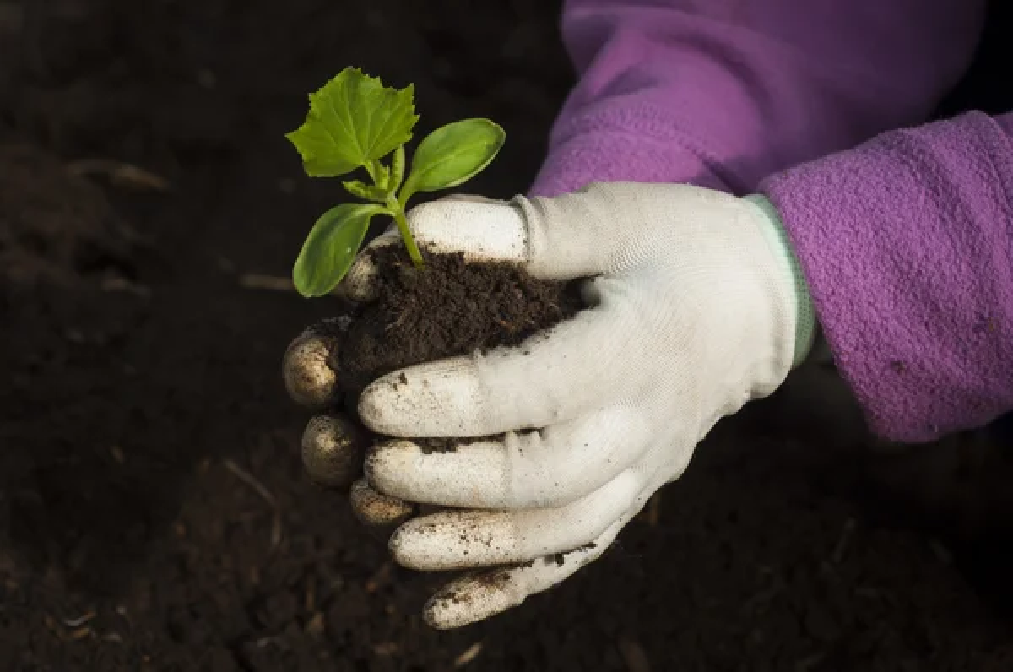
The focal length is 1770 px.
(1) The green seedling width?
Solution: 6.7 centimetres
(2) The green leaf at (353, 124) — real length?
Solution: 4.1 centimetres
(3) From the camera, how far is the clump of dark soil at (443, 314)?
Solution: 59.1 centimetres
